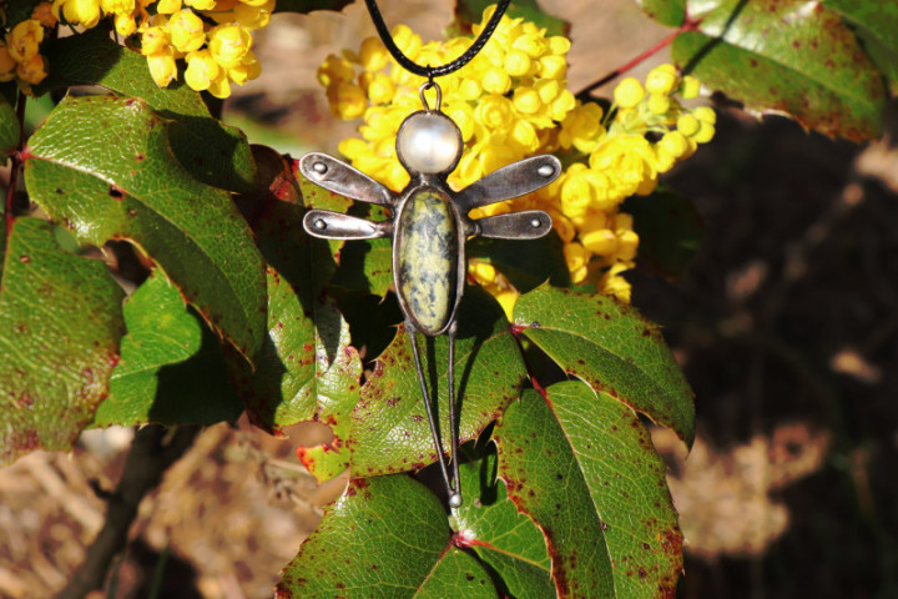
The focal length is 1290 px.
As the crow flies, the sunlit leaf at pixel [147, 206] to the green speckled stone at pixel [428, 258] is 0.06 m.
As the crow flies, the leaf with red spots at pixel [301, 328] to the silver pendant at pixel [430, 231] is 0.04 m.
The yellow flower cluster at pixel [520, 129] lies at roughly 0.29 m from the camera.
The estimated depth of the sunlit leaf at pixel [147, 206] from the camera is 0.25 m.
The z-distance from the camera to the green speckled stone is 0.27 m.
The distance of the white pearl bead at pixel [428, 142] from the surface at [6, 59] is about 0.09 m.
